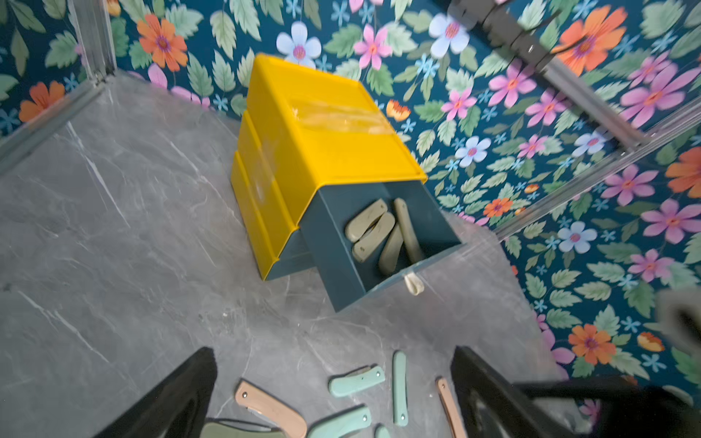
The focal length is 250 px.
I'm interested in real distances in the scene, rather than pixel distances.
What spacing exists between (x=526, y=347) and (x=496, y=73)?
612mm

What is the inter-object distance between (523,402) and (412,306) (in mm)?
467

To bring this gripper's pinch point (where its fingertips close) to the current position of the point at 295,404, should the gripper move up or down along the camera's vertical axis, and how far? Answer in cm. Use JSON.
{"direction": "down", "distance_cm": 17.4}

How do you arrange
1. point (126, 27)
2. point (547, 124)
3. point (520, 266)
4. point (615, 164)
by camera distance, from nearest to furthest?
point (126, 27) < point (547, 124) < point (615, 164) < point (520, 266)

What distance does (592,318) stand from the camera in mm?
653

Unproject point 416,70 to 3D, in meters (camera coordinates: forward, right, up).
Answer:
(0.524, 0.167, 0.300)

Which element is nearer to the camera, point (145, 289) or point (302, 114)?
point (302, 114)

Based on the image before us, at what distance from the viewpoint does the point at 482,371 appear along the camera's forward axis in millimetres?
78

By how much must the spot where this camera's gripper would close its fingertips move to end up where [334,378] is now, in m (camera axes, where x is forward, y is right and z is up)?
(0.257, -0.007, -0.162)

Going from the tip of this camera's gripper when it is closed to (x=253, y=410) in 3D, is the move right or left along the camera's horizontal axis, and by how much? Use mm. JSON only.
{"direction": "left", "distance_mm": 102}

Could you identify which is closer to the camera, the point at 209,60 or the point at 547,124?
the point at 209,60

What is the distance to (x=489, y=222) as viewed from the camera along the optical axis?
895 millimetres

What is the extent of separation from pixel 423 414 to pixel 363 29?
2.113 ft

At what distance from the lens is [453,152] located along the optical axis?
0.67 m

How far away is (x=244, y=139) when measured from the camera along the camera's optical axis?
37.1 centimetres

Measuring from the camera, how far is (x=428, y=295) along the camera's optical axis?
1.796ft

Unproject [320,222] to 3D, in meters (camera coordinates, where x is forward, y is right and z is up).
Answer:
(0.243, -0.018, -0.001)

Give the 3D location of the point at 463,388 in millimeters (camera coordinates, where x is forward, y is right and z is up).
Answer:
(88, 45, -57)

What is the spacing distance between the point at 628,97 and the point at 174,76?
1.02 meters

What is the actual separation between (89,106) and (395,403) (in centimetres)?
67.8

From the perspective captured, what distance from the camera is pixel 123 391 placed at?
0.837 feet

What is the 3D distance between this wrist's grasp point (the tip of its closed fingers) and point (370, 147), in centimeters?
25.8

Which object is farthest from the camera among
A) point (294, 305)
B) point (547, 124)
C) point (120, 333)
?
point (547, 124)

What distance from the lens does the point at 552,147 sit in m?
0.66

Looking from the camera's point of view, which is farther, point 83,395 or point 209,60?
point 209,60

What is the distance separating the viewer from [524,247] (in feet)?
2.77

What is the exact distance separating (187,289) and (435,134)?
622 millimetres
